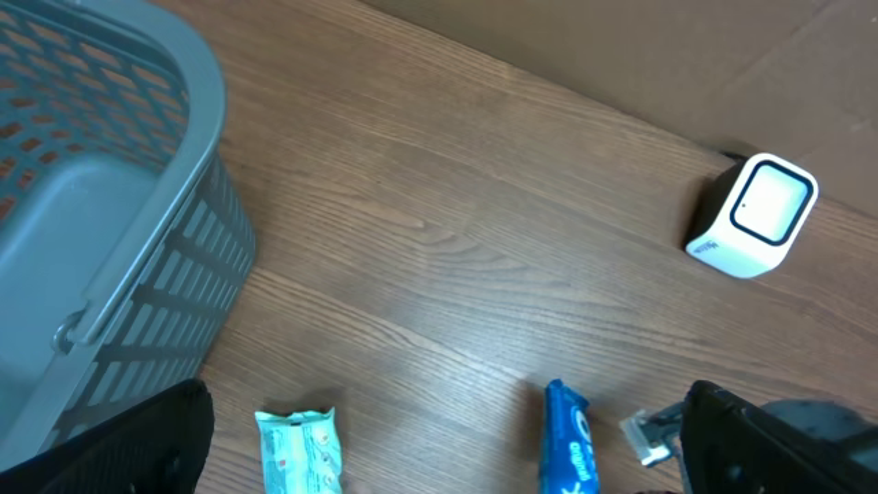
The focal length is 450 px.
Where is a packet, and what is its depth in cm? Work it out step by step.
Pixel: (572, 439)
Opposite edges: (542, 436), (590, 436)
Size in pixels = 590 − 542 = 48 px
True size ≈ 4.3 cm
Depth = focal length × true size ÷ size in pixels = 450 × 4.3 ÷ 48 = 40.3 cm
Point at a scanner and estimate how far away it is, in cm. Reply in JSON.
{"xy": [753, 217], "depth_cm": 50.1}
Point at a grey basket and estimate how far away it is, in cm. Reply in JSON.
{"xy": [82, 206], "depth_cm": 46.9}
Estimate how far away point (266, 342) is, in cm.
46.2
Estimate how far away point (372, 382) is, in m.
0.465
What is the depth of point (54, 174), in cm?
46.5
